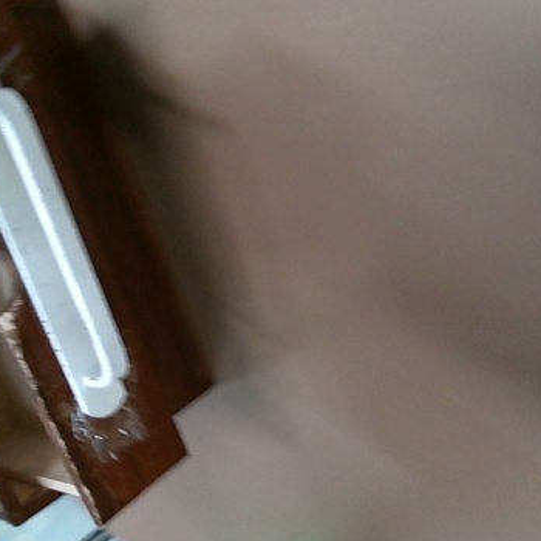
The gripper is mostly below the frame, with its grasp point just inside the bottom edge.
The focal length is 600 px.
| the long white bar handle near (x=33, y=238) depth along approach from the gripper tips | 6.9 inches |
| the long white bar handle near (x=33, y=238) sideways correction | 4.4 inches to the left |
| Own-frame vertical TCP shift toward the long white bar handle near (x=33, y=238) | Up |
